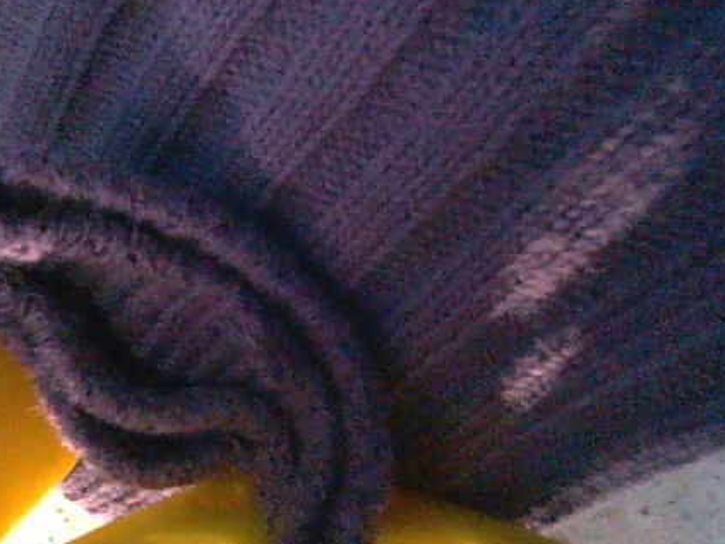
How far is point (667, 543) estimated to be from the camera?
82 mm

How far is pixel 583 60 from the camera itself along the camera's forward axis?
5.8 cm

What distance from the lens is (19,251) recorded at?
6.9 cm

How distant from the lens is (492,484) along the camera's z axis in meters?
0.078

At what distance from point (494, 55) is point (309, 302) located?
3.0 cm

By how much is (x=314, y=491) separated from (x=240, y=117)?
0.128 feet

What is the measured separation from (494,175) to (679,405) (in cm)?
2.9

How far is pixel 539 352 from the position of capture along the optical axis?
69 millimetres

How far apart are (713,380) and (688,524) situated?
0.023 meters

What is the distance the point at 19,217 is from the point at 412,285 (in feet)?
0.139

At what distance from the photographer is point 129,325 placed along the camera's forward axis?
0.253 feet

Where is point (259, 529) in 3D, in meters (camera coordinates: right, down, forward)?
(-0.011, 0.027, 0.071)

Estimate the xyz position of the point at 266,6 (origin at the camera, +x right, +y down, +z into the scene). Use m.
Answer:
(-0.009, -0.026, 0.064)

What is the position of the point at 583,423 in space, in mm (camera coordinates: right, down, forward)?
(22, 15, 71)

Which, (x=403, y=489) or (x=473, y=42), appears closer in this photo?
(x=473, y=42)

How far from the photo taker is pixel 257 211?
73 mm

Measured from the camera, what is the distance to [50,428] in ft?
0.248

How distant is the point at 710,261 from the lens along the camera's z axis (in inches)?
2.43

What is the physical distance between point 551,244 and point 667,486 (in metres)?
0.033
